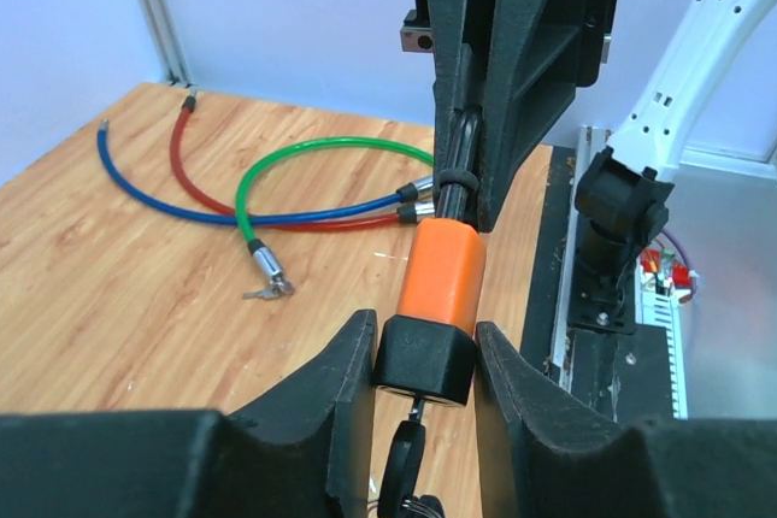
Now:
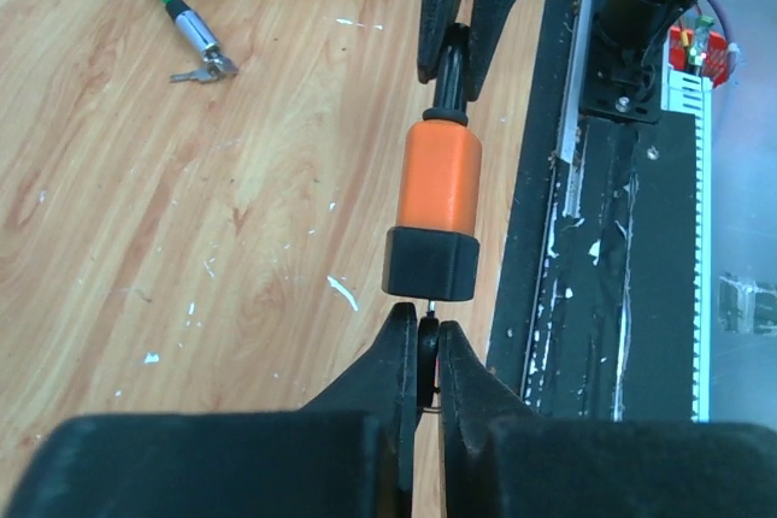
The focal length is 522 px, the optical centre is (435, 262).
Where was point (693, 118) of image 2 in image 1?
[664, 330]
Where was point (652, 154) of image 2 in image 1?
[630, 360]
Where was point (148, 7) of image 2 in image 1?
[234, 244]
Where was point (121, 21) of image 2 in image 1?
[212, 253]
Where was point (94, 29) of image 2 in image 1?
[192, 259]
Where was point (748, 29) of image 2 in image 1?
[705, 259]
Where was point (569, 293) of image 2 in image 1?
hidden
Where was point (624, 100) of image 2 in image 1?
[603, 315]
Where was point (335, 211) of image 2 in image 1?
hidden
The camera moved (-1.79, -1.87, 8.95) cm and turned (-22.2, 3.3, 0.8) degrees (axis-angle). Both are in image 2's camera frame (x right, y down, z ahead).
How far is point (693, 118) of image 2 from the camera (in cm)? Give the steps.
Same point in image 1: (664, 330)
Lens distortion: small
Corrected for the turn = (664, 330) rotated by (22.2, -3.3, -0.8) degrees = (634, 122)
Shift in x = 634 - 693 = -59 px
Pixels from centre = 634 - 435 = 199 px
Depth = (focal length * move right - pixels from centre * move ahead) / shift = (522 * (-1.79) - 199 * 8.95) / (-59) = (-934.38 - 1781.05) / (-59) = -2715.43 / (-59) = 46.0 cm
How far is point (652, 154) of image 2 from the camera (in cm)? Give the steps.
Same point in image 1: (630, 360)
Lens distortion: small
Corrected for the turn = (630, 360) rotated by (22.2, -3.3, -0.8) degrees = (597, 153)
Shift in x = 597 - 652 = -55 px
Pixels from centre = 597 - 435 = 162 px
Depth = (focal length * move right - pixels from centre * move ahead) / shift = (522 * (-1.79) - 162 * 8.95) / (-55) = (-934.38 - 1449.9) / (-55) = -2384.28 / (-55) = 43.4 cm
